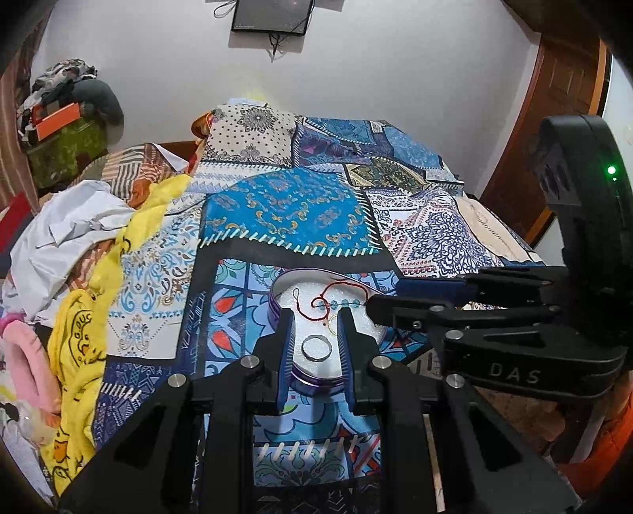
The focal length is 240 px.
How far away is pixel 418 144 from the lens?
2.532 ft

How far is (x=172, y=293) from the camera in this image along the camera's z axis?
21.7 centimetres

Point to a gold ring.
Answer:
(334, 321)

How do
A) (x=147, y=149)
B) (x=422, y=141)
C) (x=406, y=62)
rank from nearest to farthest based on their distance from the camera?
(x=147, y=149)
(x=406, y=62)
(x=422, y=141)

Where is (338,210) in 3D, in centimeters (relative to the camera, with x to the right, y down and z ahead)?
(2.9, -6.0, 32.5)

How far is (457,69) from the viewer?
1.130m

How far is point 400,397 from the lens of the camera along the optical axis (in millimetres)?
61

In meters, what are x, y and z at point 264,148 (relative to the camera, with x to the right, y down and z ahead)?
(-0.125, -0.254, 0.531)

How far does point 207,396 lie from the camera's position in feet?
0.206

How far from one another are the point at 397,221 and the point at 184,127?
1467 millimetres

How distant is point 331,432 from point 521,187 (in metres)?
2.183

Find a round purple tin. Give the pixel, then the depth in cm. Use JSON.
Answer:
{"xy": [272, 303], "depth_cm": 17.8}

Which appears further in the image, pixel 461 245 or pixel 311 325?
pixel 461 245

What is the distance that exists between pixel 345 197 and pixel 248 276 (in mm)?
210

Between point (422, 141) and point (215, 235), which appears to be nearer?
point (215, 235)

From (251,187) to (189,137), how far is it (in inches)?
52.70

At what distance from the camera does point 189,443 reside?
0.049 meters

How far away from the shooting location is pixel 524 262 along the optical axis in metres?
0.313

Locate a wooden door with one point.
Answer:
[558,82]

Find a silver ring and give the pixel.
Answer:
(315, 348)

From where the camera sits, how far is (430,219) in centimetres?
31.8
